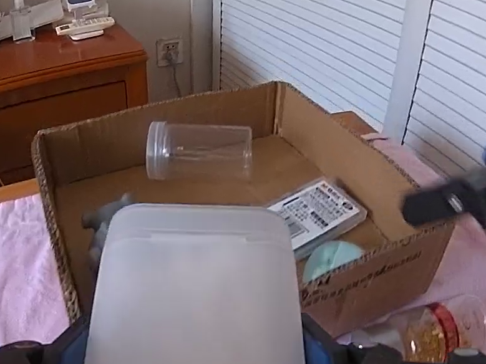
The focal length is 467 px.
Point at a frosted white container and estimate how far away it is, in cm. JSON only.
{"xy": [193, 329], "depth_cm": 12.0}
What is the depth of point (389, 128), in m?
0.742
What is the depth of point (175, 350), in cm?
11.6
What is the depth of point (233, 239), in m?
0.140
